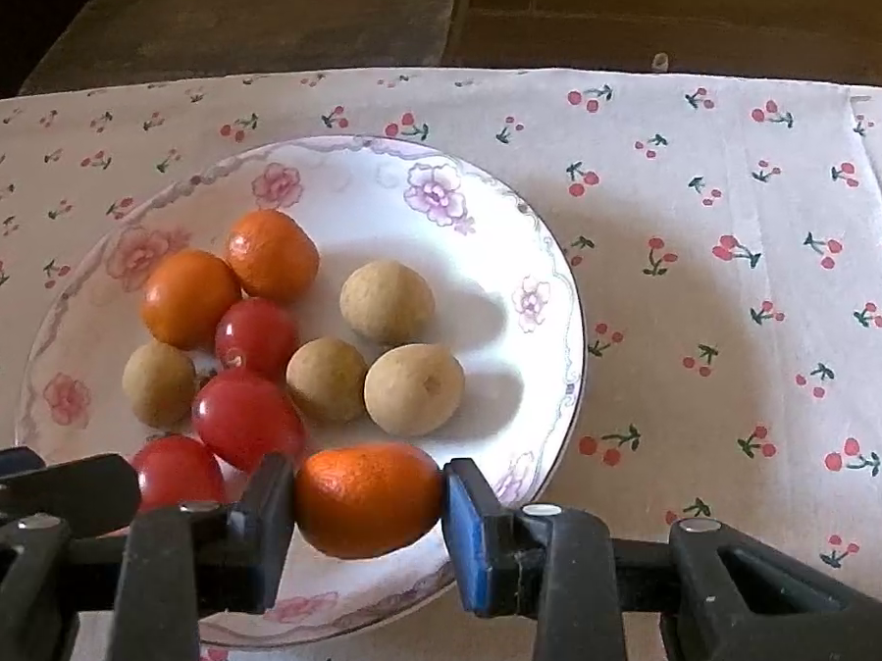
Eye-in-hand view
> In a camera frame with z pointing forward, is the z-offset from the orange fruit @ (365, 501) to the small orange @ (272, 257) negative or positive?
positive
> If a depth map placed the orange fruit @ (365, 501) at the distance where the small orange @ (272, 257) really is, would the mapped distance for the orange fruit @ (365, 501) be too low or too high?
too high
